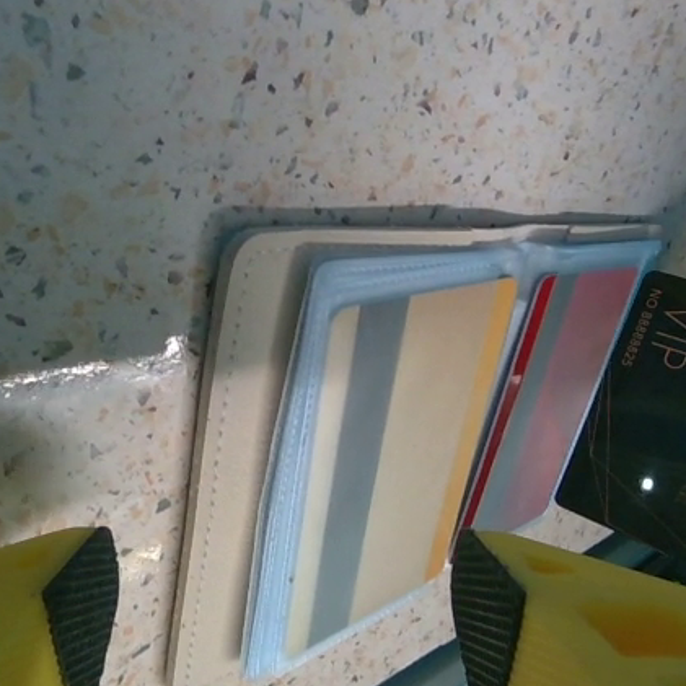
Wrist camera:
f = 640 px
1. In this photo, is the gripper on the left or the right side of the black card @ (675, 403)?
(A) left (B) right
(A) left
2. Which horizontal direction in the frame leads the tan card @ (430, 411) to the black card @ (675, 403)?
(A) left (B) right
(B) right
